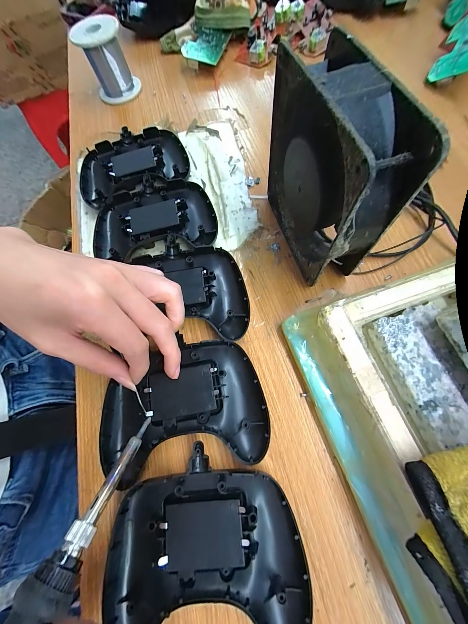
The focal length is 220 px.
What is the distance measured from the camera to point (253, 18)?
1.132ft

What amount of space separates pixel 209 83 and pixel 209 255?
0.996ft

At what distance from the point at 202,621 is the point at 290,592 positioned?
6.0 cm

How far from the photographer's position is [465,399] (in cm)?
15.0

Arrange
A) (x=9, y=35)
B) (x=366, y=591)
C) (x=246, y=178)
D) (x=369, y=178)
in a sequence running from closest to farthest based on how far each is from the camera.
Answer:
(x=369, y=178), (x=366, y=591), (x=246, y=178), (x=9, y=35)

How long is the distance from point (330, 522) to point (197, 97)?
0.499m

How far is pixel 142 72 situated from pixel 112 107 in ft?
0.275

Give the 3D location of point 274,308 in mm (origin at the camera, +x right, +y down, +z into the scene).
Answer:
(37, -3, 208)

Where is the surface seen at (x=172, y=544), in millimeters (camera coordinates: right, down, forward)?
(-41, 153, 148)

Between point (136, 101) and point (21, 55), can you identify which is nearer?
point (136, 101)

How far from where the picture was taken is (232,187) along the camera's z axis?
0.843 ft

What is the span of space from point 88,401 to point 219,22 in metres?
0.539

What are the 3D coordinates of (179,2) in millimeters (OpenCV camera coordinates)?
(-90, -506, 367)

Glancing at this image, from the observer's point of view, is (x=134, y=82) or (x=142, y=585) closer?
(x=142, y=585)

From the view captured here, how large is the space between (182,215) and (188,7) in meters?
0.425

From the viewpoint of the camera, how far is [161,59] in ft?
1.171

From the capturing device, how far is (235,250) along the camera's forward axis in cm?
22.9

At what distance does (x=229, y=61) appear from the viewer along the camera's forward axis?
1.113ft

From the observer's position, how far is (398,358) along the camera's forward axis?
16.1cm

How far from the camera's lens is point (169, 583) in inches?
5.62

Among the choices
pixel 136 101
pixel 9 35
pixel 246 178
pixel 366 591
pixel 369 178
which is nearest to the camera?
pixel 369 178

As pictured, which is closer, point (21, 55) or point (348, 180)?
point (348, 180)

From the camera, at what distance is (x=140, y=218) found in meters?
0.238
